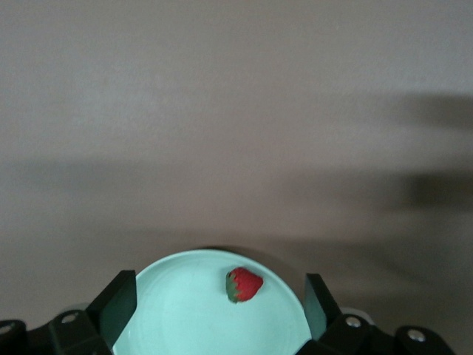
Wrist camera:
<question>the 3d offset from hand to the pale mint-green plate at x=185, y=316 in hand frame
A: 47 millimeters to the right, 93 millimeters up and 130 millimeters forward B: 47 millimeters to the left, 93 millimeters down and 130 millimeters forward C: 47 millimeters to the right, 93 millimeters down and 130 millimeters forward D: 47 millimeters to the left, 93 millimeters up and 130 millimeters forward</question>
<answer>B</answer>
<question>In 3D, how far are the fingertips from the small red strawberry?
A: 105 millimeters B: 17 millimeters C: 57 millimeters D: 31 millimeters</question>
<answer>A</answer>
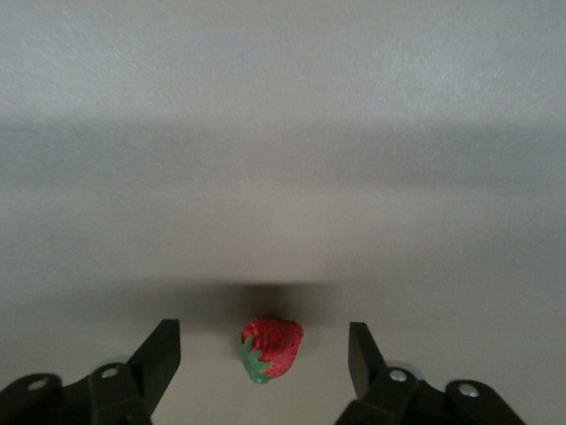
<question>In 3D, how far are the fingertips from the small red strawberry?</question>
<answer>8 millimeters.</answer>
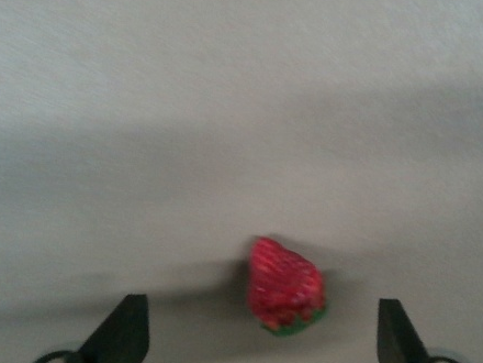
<question>In 3D, how far are the fingertips from the small red strawberry?</question>
<answer>16 millimeters.</answer>
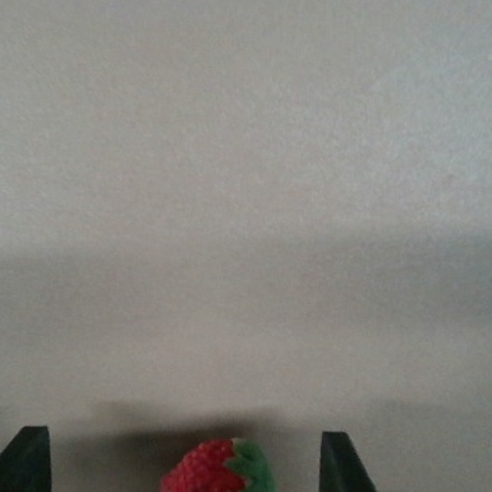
<question>In 3D, how far are the fingertips from the small red strawberry?</question>
<answer>15 millimeters.</answer>
